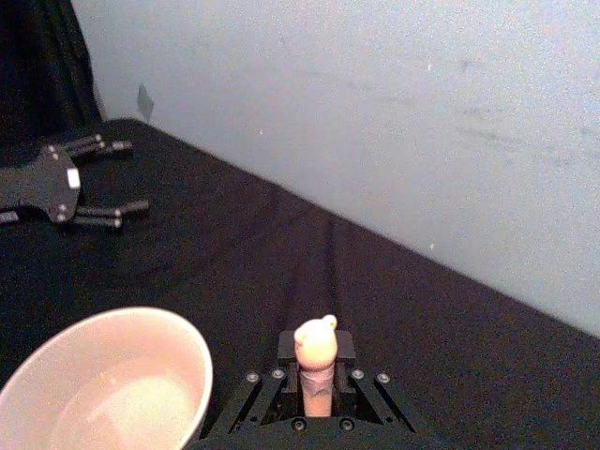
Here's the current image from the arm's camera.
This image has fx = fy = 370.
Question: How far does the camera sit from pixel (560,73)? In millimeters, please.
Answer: 292 mm

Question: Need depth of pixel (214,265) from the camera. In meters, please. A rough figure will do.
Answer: 0.43 m

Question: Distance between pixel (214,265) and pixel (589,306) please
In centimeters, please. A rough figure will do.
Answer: 39 cm

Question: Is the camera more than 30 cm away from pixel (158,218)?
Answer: yep

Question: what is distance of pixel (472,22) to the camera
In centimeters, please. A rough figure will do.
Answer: 32 cm

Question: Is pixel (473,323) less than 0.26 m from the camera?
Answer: nope

